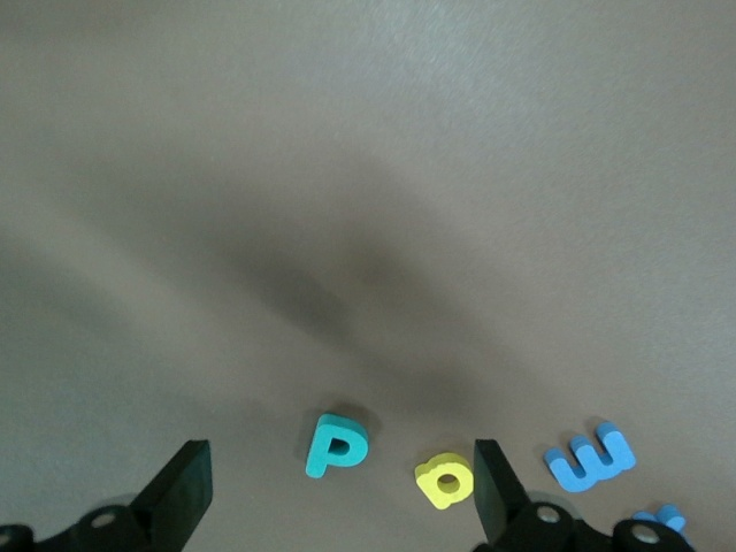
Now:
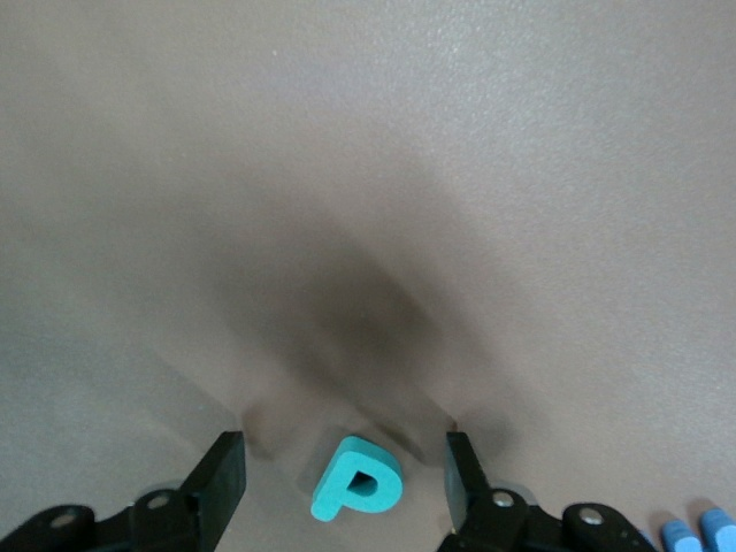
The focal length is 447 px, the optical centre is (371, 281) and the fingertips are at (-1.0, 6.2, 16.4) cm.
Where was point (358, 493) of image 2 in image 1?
[336, 454]
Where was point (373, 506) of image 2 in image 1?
[349, 461]
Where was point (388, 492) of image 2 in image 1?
[358, 450]
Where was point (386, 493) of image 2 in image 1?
[357, 451]
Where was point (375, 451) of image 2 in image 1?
[344, 422]
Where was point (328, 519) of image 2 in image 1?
[319, 476]
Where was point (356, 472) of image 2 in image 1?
[332, 438]
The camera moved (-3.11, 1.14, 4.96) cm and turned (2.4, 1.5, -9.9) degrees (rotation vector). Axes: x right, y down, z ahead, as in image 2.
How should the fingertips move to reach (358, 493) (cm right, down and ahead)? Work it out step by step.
Match in image 1: (336, 454)
Lens distortion: small
Without the rotation = (336, 454) rotated by (-2.4, -1.5, 9.9) degrees = (292, 467)
Parallax in x = 292 - 358 = -66 px
Pixels from centre = 292 - 371 = -79 px
Depth = (focal length · move right - pixels from centre · move ahead) / parallax = (447 · (-3.11) - (-79) · 4.96) / (-66) = (-1390.17 - (-391.84)) / (-66) = -998.33 / (-66) = 15.1 cm
Right of the camera = (x - centre x) · depth / focal length = (358 - 371) · 15.1 / 447 = -0.4 cm
Down from the camera = (y - centre y) · depth / focal length = (493 - 281) · 15.1 / 447 = 7.2 cm
From the fingertips = (right, down, depth) - fingertips = (-0.4, 7.2, 15.1) - (-1.0, 6.2, 16.4) = (0.6, 1.0, -1.3) cm
Would closing now pinch that exact spot? yes
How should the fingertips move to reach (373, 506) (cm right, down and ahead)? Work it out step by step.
Match in image 1: (349, 461)
Lens distortion: small
Without the rotation = (349, 461) rotated by (-2.4, -1.5, 9.9) degrees = (304, 476)
Parallax in x = 304 - 373 = -69 px
Pixels from centre = 304 - 371 = -67 px
Depth = (focal length · move right - pixels from centre · move ahead) / parallax = (447 · (-3.11) - (-67) · 4.96) / (-69) = (-1390.17 - (-332.32)) / (-69) = -1057.85 / (-69) = 15.3 cm
Right of the camera = (x - centre x) · depth / focal length = (373 - 371) · 15.3 / 447 = 0.1 cm
Down from the camera = (y - centre y) · depth / focal length = (506 - 281) · 15.3 / 447 = 7.7 cm
From the fingertips = (right, down, depth) - fingertips = (0.1, 7.7, 15.3) - (-1.0, 6.2, 16.4) = (1.1, 1.5, -1.1) cm
Would closing now pinch that exact spot? maybe
